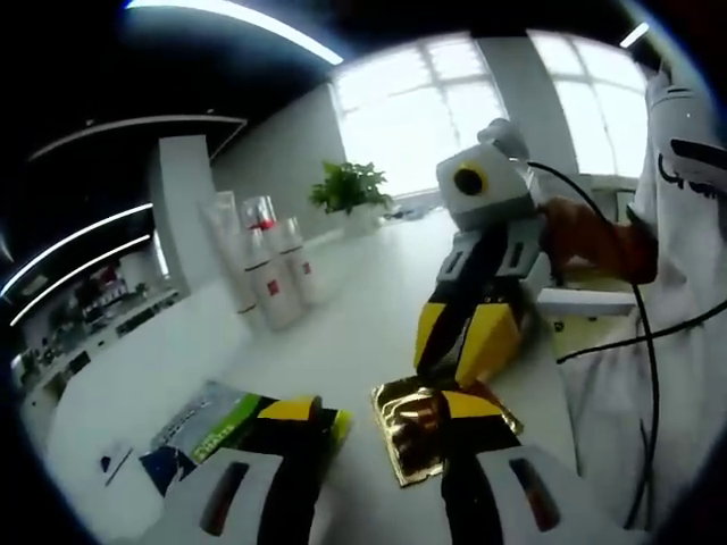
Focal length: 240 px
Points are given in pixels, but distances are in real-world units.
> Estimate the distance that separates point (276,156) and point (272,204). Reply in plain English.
That's roughly 64cm.
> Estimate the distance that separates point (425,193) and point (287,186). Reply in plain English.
That's roughly 163cm.
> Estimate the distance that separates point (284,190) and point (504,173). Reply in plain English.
That's roughly 302cm.
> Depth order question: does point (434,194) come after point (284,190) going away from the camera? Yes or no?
No
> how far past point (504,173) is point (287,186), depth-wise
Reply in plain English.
Around 250cm deeper.
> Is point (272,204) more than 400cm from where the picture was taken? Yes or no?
No
